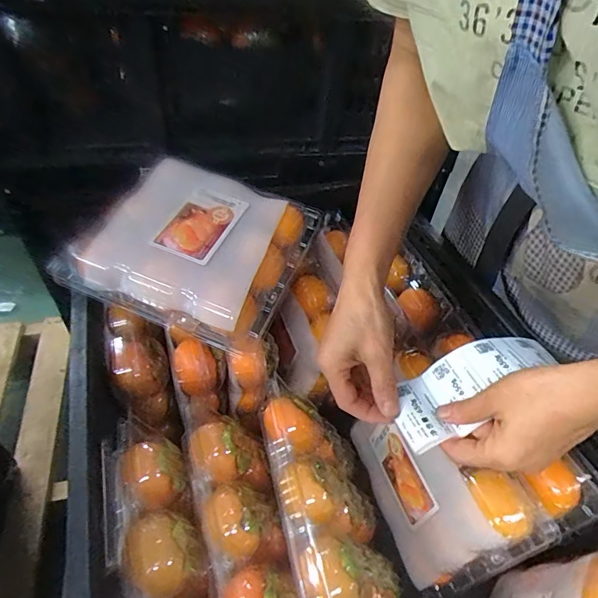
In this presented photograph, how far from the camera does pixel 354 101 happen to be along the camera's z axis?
525 millimetres

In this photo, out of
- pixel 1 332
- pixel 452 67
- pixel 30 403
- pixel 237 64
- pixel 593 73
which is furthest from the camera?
pixel 1 332

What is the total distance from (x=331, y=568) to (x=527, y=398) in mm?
185

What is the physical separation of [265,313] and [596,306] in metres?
0.267

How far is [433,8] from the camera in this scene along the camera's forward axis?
24.8cm

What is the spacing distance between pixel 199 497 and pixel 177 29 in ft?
1.428

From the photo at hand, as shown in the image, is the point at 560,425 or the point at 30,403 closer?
the point at 560,425

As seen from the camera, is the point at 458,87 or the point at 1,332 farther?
the point at 1,332

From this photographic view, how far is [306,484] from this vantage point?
0.343 meters

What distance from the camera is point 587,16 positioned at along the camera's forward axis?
0.179 m

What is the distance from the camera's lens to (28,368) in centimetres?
105.6

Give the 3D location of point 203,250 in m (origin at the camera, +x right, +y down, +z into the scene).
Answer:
(-0.089, -0.045, 0.398)

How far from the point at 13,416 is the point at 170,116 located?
87.4 centimetres

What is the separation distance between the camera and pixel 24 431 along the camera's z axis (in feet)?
3.068

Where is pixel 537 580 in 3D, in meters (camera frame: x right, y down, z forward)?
(0.198, 0.234, 0.352)

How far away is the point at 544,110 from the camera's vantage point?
216 mm

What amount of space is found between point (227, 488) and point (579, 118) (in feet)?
1.119

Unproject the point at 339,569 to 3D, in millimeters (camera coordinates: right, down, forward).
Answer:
(30, 196, 308)

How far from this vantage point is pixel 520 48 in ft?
0.707

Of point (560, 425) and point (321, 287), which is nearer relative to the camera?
point (560, 425)

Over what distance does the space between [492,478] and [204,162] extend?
444 mm

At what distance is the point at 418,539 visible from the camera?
0.403 metres

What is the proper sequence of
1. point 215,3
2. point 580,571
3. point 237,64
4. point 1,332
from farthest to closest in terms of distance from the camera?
point 1,332, point 237,64, point 215,3, point 580,571
